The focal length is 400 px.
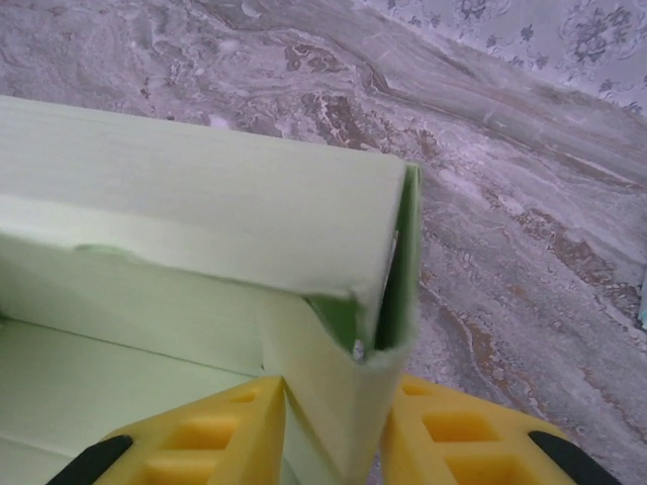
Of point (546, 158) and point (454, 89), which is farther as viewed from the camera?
point (454, 89)

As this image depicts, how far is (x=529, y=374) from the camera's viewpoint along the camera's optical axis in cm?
17.5

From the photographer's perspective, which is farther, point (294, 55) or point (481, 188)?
point (294, 55)

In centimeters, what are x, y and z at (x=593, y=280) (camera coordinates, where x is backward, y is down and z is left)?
(-21.4, 2.1, -14.7)

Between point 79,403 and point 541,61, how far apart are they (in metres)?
0.455

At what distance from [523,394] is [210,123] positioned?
0.230 meters

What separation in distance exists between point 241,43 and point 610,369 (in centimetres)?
33.3

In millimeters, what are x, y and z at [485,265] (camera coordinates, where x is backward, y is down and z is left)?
(-211, 12, -86)

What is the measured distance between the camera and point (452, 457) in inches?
2.28

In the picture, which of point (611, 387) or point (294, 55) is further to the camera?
point (294, 55)

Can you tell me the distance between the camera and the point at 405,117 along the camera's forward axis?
0.288 meters

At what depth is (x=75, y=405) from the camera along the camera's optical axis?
0.130m

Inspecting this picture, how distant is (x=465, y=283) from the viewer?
202 mm

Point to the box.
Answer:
[202, 202]

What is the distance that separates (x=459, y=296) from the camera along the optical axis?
197 millimetres

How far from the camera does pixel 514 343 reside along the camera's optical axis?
7.24 inches

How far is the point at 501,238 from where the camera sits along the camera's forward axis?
0.737ft
